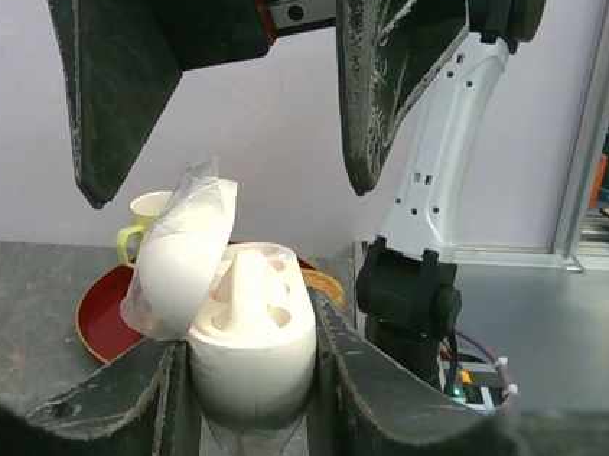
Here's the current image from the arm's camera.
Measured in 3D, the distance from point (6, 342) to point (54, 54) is 404 millimeters.
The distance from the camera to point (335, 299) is 651 millimeters.
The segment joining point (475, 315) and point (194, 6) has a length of 577 millimeters.
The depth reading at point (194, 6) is 200 millimeters.
